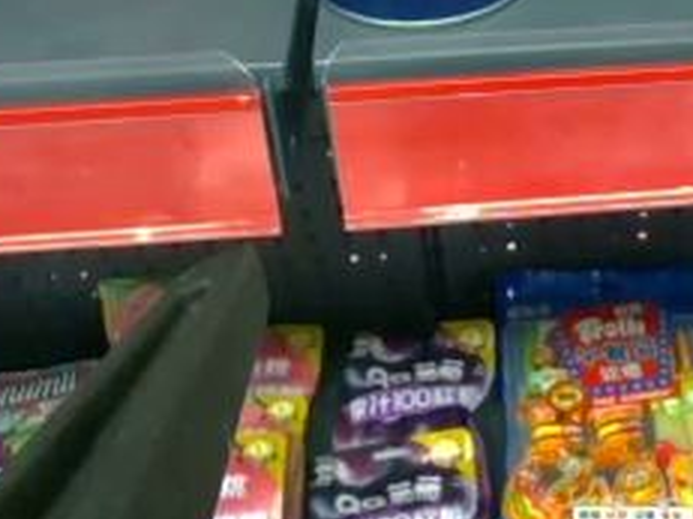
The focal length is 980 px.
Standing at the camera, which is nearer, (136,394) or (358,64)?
(136,394)

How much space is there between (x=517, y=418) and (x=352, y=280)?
17.9cm

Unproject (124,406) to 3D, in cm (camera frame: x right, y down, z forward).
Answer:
(-2.1, 1.5, 10.4)

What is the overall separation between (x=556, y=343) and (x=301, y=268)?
19.9 centimetres

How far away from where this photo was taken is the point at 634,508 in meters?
0.579

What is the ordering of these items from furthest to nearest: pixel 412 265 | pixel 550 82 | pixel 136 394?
1. pixel 412 265
2. pixel 550 82
3. pixel 136 394

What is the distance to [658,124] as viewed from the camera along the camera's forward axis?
26.6 centimetres

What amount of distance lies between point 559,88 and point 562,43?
0.016 meters

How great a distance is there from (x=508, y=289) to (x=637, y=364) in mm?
116

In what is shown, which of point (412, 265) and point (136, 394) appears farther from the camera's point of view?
point (412, 265)

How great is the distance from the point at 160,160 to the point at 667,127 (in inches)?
5.53

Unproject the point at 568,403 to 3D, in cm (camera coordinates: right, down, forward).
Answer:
(14.7, 9.6, 64.1)

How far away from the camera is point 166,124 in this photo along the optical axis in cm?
28.9

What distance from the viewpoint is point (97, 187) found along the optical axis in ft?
0.983

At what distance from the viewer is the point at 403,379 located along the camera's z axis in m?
0.712

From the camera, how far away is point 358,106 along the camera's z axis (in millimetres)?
276

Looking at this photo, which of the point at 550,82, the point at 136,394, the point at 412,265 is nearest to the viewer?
the point at 136,394

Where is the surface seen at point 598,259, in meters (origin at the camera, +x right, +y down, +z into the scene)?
(0.190, -0.001, 0.729)

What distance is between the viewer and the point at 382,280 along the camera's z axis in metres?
0.754

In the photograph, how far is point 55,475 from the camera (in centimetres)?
9.5

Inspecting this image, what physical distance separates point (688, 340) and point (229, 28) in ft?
1.527

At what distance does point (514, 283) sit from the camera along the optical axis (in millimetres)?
724
